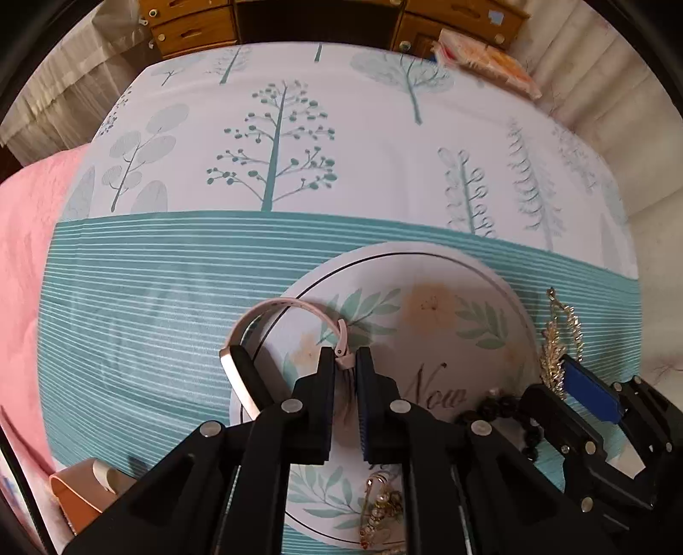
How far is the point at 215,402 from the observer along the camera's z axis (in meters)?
0.123

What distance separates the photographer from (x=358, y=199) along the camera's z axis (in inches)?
5.83

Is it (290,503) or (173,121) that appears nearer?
(290,503)

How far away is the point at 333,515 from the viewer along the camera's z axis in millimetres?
116

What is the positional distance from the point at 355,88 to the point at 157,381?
0.250 m

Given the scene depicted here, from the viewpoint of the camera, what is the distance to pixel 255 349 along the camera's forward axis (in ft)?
0.427

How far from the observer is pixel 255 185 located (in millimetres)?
145

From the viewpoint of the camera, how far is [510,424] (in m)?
0.133

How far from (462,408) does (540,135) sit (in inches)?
11.03

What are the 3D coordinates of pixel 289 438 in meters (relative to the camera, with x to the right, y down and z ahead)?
(-0.016, 0.046, 0.070)

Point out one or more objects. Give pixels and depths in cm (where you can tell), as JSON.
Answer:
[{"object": "pink blanket", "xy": [26, 222]}, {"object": "tree-printed cloth", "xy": [299, 128], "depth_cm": 15.4}, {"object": "pink watch strap", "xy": [282, 304], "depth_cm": 13.5}]

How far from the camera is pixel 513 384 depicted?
138mm

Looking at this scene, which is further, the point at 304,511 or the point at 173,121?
the point at 173,121

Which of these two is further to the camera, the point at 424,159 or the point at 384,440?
the point at 424,159

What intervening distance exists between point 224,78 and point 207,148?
91 mm

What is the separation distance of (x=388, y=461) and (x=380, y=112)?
0.683 feet

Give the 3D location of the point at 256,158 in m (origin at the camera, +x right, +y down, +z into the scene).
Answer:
(-0.054, -0.085, 0.148)

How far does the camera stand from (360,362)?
108mm
